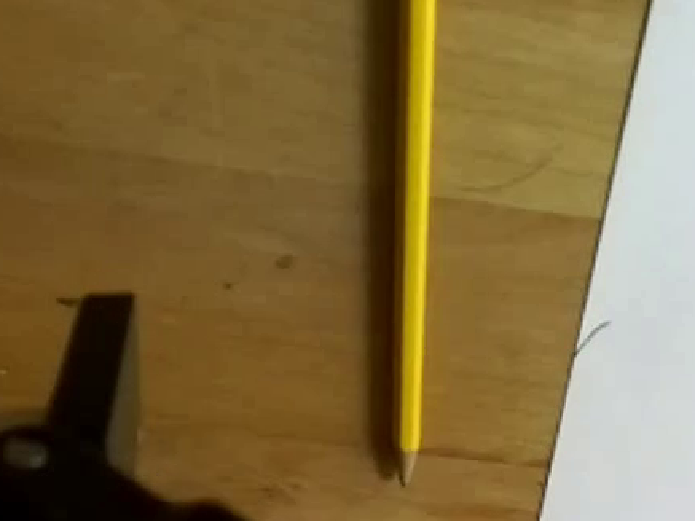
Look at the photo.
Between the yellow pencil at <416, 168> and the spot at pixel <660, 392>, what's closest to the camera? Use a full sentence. Of the yellow pencil at <416, 168> and the spot at pixel <660, 392>, nearest the camera position is the yellow pencil at <416, 168>.
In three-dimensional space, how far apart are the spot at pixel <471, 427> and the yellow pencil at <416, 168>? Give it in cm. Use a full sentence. Between the spot at pixel <471, 427> and the yellow pencil at <416, 168>, the distance is 9.1 centimetres.
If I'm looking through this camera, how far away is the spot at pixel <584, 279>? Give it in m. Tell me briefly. The depth of the spot at pixel <584, 279> is 0.289 metres.
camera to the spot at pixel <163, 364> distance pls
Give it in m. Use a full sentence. The distance from the camera to the spot at pixel <163, 364> is 0.298 metres.
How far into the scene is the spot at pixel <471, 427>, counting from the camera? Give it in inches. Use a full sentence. Looking through the camera, the spot at pixel <471, 427> is about 12.6 inches away.
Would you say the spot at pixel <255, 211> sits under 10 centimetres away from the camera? no
